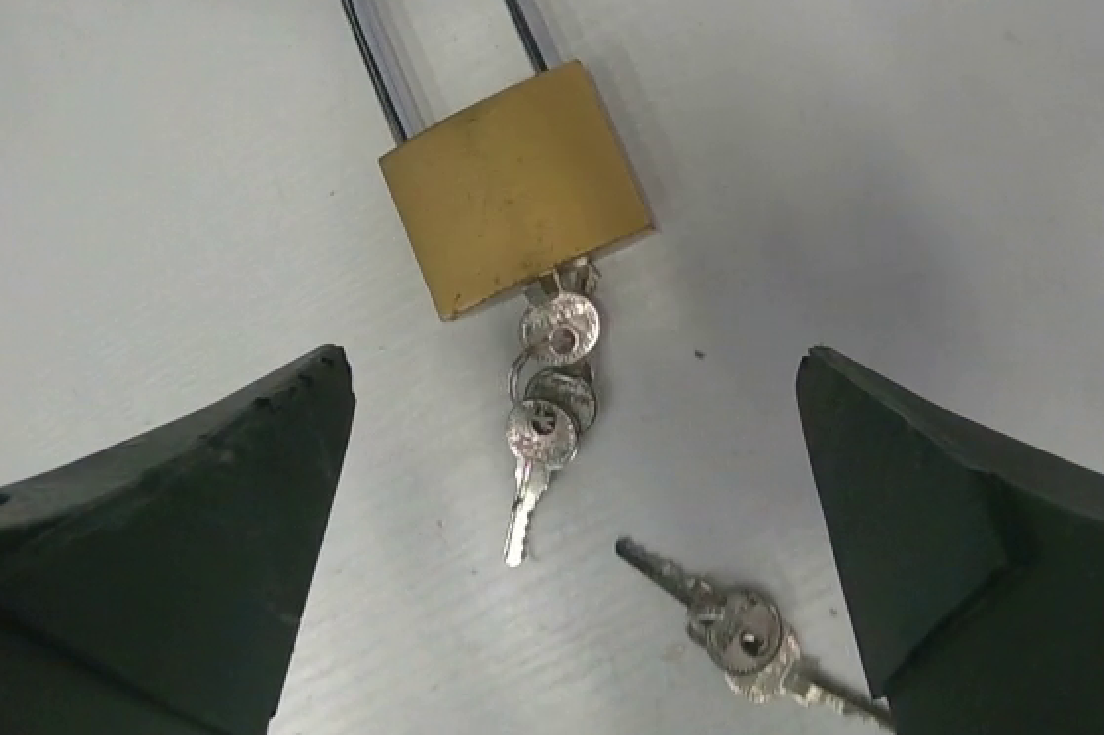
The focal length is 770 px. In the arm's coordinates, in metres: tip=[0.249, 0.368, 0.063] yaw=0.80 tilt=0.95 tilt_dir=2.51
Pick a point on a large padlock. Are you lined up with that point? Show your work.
Large padlock: pixel (516, 186)
Spot straight below the gripper: (612, 352)
Gap right in the image ≈ -0.020 m
Gap up in the image ≈ 0.039 m
Image right, in the arm's axes = (cos(yaw), sin(yaw)) = (cos(0.80), sin(0.80)) = (0.697, 0.717)
Image up, in the arm's axes = (-sin(yaw), cos(yaw)) = (-0.717, 0.697)
Move = gap right × image right + gap up × image up = -0.020 × (0.697, 0.717) + 0.039 × (-0.717, 0.697) = (-0.042, 0.013) m
New position = tip + move = (0.249, 0.368) + (-0.042, 0.013) = (0.207, 0.381) m
Distance to move = √((-0.042)² + 0.013²) = 0.044 m
Lined up (within 0.02 m)? 0.044 ≥ 0.02, so no
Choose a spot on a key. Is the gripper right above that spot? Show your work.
Key: pixel (538, 425)
Spot straight below the gripper: (612, 352)
Gap right in the image ≈ -0.019 m
Gap up in the image ≈ -0.019 m
Image right, in the arm's axes = (cos(yaw), sin(yaw)) = (cos(0.80), sin(0.80)) = (0.697, 0.717)
Image up, in the arm's axes = (-sin(yaw), cos(yaw)) = (-0.717, 0.697)
Move = gap right × image right + gap up × image up = -0.019 × (0.697, 0.717) + (-0.019) × (-0.717, 0.697) = (0.000, -0.027) m
New position = tip + move = (0.249, 0.368) + (0.000, -0.027) = (0.249, 0.341) m
Distance to move = √(0.000² + (-0.027)²) = 0.027 m
Lined up (within 0.02 m)? 0.027 ≥ 0.02, so no
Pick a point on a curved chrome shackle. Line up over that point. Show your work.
Curved chrome shackle: pixel (372, 40)
Spot straight below the gripper: (612, 352)
Gap right in the image ≈ -0.066 m
Gap up in the image ≈ 0.084 m
Image right, in the arm's axes = (cos(yaw), sin(yaw)) = (cos(0.80), sin(0.80)) = (0.697, 0.717)
Image up, in the arm's axes = (-sin(yaw), cos(yaw)) = (-0.717, 0.697)
Move = gap right × image right + gap up × image up = -0.066 × (0.697, 0.717) + 0.084 × (-0.717, 0.697) = (-0.106, 0.011) m
New position = tip + move = (0.249, 0.368) + (-0.106, 0.011) = (0.143, 0.379) m
Distance to move = √((-0.106)² + 0.011²) = 0.107 m
Already lined up (within 0.02 m)? 0.107 ≥ 0.02, so no
